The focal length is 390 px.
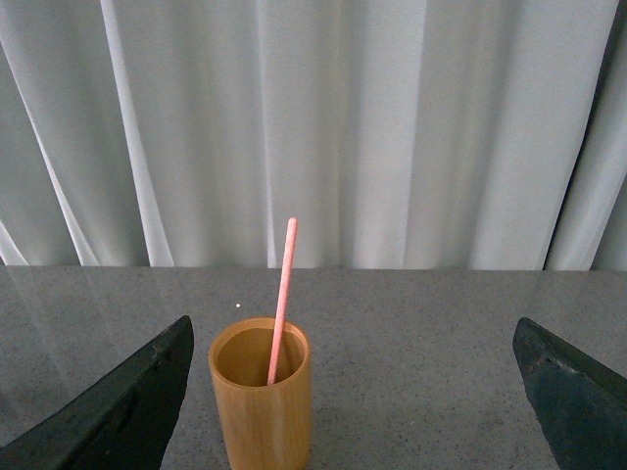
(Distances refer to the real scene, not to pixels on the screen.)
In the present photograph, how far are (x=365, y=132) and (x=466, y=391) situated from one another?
13.94 inches

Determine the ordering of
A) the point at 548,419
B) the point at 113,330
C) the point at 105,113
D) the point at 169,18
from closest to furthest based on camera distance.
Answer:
the point at 548,419, the point at 169,18, the point at 113,330, the point at 105,113

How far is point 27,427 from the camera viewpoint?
0.405 meters

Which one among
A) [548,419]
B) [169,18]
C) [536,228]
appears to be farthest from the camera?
[536,228]

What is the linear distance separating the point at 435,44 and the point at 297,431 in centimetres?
45.3

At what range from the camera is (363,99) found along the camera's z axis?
20.82 inches

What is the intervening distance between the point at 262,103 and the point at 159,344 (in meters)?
0.473

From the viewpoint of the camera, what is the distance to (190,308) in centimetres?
56.6

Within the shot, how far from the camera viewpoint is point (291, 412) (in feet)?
1.001

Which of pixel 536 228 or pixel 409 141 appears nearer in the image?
pixel 409 141

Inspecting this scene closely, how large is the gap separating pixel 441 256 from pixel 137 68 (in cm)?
52.6

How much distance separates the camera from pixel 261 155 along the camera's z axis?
0.565 m

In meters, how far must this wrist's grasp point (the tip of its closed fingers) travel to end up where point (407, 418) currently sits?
0.356

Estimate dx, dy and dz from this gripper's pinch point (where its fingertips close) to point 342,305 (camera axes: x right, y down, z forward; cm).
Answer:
(3.4, 7.2, 46.8)

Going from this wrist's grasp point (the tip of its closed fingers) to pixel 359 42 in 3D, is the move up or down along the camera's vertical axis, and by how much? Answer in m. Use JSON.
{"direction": "up", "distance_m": 0.276}

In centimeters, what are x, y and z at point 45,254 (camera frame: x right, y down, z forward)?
(-46.9, 2.5, 67.5)

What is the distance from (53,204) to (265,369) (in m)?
0.499

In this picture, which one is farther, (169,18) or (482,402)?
(169,18)

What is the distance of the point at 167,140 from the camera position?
0.544m

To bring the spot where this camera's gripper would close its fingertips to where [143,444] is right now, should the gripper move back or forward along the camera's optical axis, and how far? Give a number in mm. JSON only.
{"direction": "back", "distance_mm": 23}

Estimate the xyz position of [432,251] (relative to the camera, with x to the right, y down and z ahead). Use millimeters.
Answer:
(194, 18, 638)

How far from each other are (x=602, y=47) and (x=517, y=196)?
0.679ft

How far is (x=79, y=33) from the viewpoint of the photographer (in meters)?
0.507

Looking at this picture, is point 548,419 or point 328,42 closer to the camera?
point 548,419

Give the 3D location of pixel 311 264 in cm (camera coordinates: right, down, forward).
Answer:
(-0.5, 4.2, 66.2)

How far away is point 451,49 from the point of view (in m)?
0.480

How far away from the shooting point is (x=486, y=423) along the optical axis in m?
0.397
